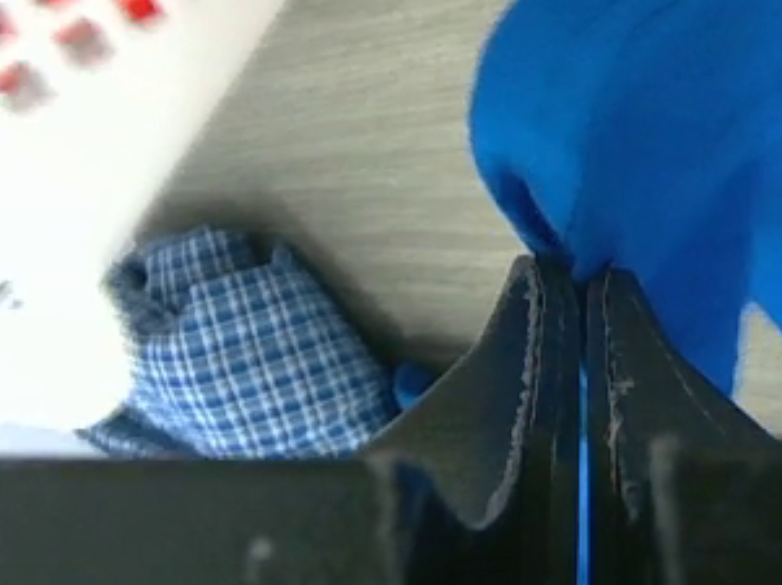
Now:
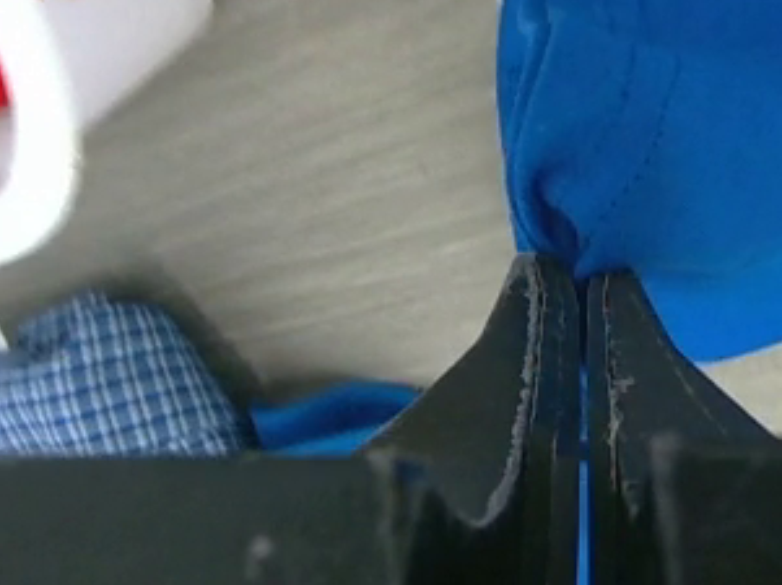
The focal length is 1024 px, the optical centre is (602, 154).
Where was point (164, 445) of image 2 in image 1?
[301, 434]
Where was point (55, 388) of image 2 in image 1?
[176, 370]
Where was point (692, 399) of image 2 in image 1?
on the gripper
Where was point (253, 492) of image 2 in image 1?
on the gripper
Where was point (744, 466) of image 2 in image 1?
on the gripper
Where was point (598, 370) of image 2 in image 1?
on the gripper
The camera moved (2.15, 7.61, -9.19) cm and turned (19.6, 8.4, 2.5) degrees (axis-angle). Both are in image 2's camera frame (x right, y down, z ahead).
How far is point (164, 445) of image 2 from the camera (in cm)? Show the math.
Match in image 1: (301, 434)
Lens distortion: small
Without the rotation = (301, 434) rotated by (-19.6, -8.4, -2.5) degrees = (78, 925)
Disparity in y = 925 - 445 = 480 px
Pixels from centre = 925 - 154 = 771 px
Depth = (focal length × move down - pixels from centre × move ahead) / disparity = (1024 × 7.61 - 771 × (-9.19)) / 480 = (7792.64 - (-7085.49)) / 480 = 14878.13 / 480 = 31.0 cm
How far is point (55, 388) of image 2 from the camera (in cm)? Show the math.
Match in image 1: (176, 370)
Lens distortion: small
Without the rotation = (176, 370) rotated by (-19.6, -8.4, -2.5) degrees = (-81, 850)
Disparity in y = 850 - 388 = 462 px
Pixels from centre = 850 - 154 = 696 px
Depth = (focal length × move down - pixels from centre × move ahead) / disparity = (1024 × 7.61 - 696 × (-9.19)) / 462 = (7792.64 - (-6396.24)) / 462 = 14188.88 / 462 = 30.7 cm
